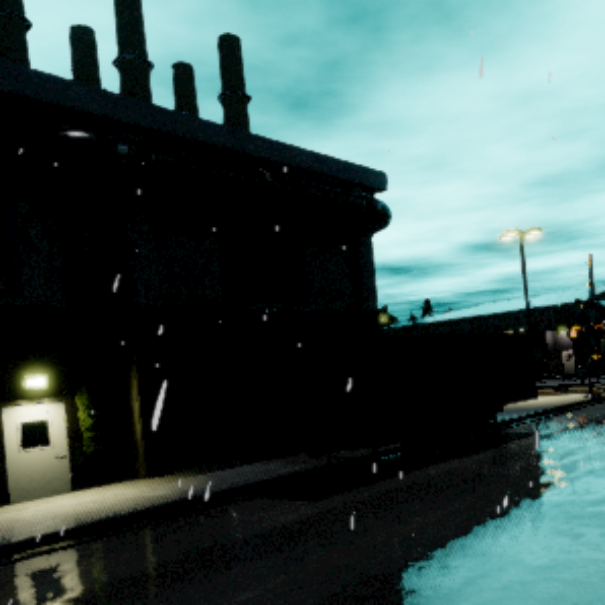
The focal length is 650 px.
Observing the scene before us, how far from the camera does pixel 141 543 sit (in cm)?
1217

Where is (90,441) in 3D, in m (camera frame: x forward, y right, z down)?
(18.44, -5.47, 3.88)

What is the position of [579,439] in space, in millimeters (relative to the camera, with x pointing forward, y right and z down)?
(18764, 8695, 4330)

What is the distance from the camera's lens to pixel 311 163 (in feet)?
80.4

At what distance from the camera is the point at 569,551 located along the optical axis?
8175 mm

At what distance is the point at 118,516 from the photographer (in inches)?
536

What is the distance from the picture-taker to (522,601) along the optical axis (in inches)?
262

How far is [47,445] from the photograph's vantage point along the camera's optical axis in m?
17.9

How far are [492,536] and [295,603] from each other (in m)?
3.44

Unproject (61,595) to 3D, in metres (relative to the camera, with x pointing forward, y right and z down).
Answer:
(9.48, -3.26, 4.18)

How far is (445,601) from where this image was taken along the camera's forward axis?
7.03 meters

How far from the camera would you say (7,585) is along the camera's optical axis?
1044cm

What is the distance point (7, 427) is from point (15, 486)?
1472 millimetres

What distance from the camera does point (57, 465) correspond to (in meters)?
18.0
